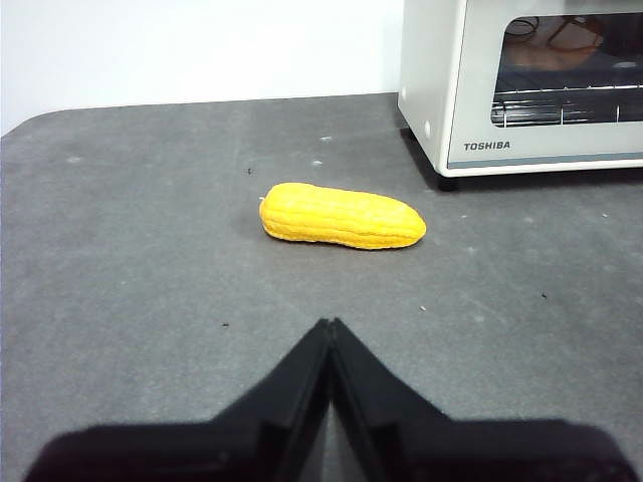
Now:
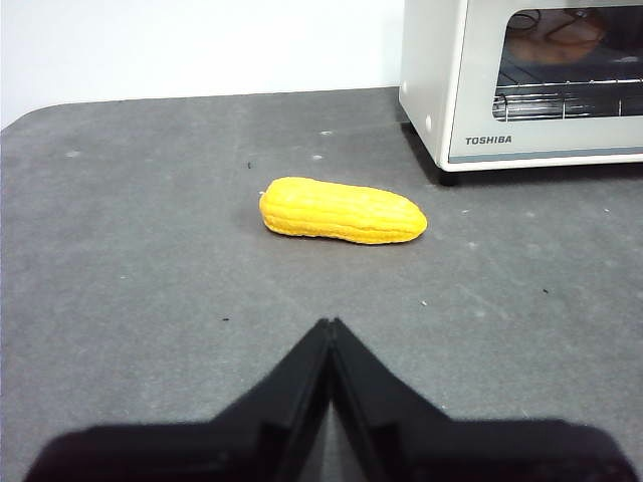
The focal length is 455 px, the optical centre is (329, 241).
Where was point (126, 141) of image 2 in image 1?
[126, 146]
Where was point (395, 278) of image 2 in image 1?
[394, 283]
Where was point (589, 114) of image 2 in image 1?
[587, 120]
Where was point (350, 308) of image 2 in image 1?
[349, 313]
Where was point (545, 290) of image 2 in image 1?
[543, 295]
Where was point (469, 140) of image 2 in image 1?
[468, 145]
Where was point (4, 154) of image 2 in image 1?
[5, 160]
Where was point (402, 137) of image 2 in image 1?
[401, 142]
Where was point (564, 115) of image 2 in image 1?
[562, 121]
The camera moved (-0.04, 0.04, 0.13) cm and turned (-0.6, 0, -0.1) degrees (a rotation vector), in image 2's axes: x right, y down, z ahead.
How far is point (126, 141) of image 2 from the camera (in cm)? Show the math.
Match in image 1: (126, 146)
Lens distortion: small
Corrected for the turn = (126, 146) rotated by (0.6, 0, 0.1) degrees = (126, 141)
Disparity in x = 126 - 126 = 0 px, too small to triangulate
Estimated depth ≈ 56.8 cm
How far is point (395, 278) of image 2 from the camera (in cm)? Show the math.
Match in image 1: (394, 283)
Lens distortion: small
Corrected for the turn = (394, 283) rotated by (0.6, 0, 0.1) degrees = (394, 278)
Disparity in x = 394 - 395 = -1 px, too small to triangulate
Estimated depth ≈ 33.0 cm
